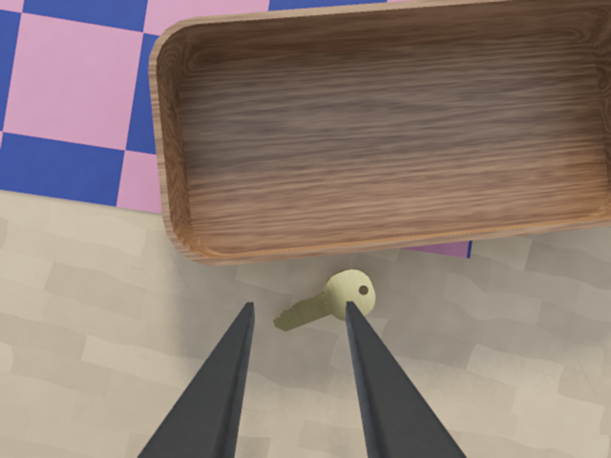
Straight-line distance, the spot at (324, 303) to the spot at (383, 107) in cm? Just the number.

8

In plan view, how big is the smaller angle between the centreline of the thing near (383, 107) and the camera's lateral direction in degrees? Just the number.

6

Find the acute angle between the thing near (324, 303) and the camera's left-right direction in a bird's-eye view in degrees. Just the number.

20

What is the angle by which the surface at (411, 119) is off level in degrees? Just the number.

0

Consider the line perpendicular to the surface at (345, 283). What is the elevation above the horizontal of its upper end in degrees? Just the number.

90

